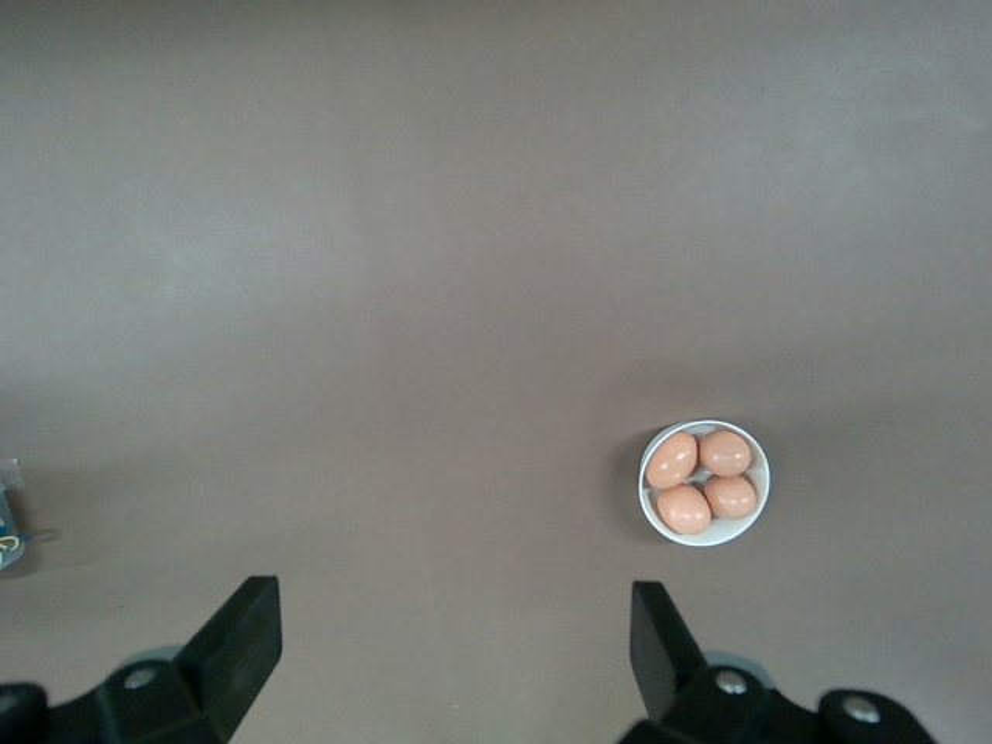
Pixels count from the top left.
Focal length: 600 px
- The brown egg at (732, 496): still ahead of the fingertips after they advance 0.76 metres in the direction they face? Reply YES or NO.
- NO
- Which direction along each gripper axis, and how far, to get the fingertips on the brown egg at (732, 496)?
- 0.224 metres right, then 0.094 metres down, then 0.365 metres forward
